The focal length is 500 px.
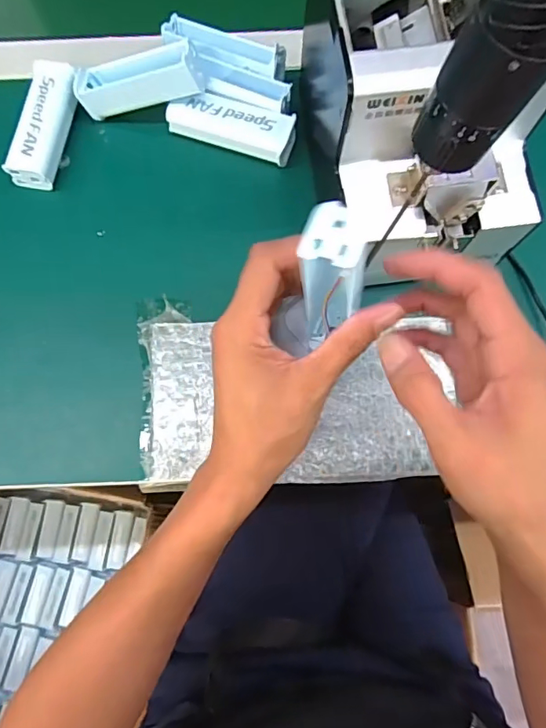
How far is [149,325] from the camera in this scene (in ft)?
1.252

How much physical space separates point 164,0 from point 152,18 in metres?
0.094

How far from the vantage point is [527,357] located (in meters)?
0.235

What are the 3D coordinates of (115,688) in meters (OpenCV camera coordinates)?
(-0.097, 0.199, 0.302)

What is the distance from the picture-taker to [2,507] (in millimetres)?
909

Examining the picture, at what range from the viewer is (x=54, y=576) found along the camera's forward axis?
2.891ft

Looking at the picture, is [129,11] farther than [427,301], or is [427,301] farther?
[129,11]

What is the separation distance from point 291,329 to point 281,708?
274mm

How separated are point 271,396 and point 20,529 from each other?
0.825 metres

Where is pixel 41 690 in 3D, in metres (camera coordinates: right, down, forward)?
(-0.141, 0.199, 0.300)

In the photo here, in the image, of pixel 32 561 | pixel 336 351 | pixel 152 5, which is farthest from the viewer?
pixel 152 5

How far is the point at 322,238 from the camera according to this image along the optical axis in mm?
232

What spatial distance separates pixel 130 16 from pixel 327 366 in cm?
274.8

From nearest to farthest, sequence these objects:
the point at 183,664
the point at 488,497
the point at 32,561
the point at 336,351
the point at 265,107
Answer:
the point at 488,497
the point at 336,351
the point at 265,107
the point at 183,664
the point at 32,561

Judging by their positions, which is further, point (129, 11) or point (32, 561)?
point (129, 11)

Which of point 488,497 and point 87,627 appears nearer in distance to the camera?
point 488,497

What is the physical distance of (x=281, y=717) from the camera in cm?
34.9

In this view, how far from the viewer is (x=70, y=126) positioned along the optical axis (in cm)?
42.0

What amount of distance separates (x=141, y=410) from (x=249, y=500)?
0.397 feet

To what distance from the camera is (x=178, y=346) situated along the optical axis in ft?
1.232

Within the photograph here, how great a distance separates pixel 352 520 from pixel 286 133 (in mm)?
340

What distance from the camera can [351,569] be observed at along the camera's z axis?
0.464 m

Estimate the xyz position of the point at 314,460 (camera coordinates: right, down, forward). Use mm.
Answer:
(30, 68, 354)
